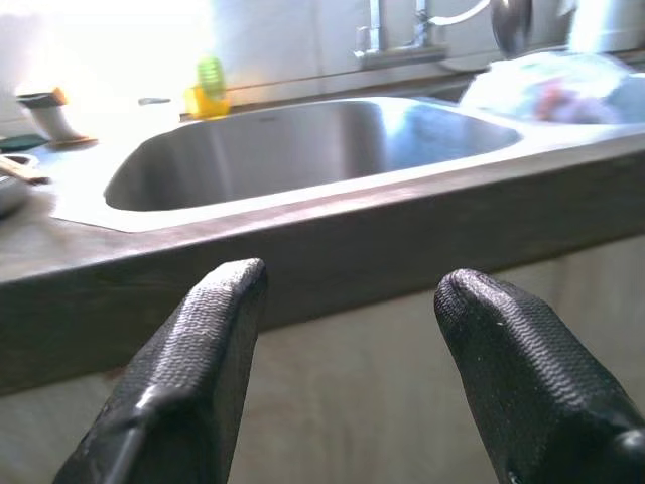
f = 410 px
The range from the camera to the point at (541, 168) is 30.2 centimetres.
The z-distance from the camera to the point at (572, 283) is 37.2 centimetres.
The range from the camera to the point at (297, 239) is 26.6 centimetres.
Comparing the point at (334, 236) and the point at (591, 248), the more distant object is the point at (591, 248).
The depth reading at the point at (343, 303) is 30.2 centimetres.
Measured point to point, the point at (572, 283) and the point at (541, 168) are 13.3 centimetres apart.
